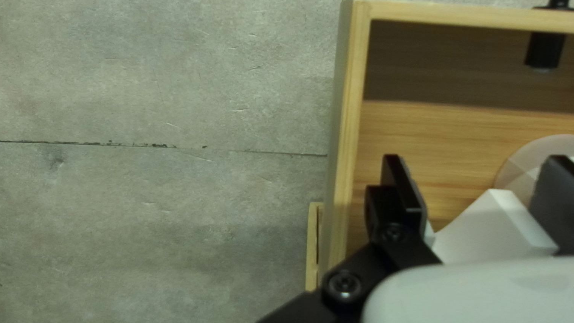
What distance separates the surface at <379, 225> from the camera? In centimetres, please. 11.4
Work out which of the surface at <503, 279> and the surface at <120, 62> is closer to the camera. surface at <503, 279>
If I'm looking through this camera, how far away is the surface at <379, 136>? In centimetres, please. 19.8
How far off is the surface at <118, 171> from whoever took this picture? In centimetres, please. 31.6
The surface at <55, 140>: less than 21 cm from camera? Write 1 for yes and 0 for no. 0
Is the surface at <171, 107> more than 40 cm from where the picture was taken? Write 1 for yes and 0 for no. 0
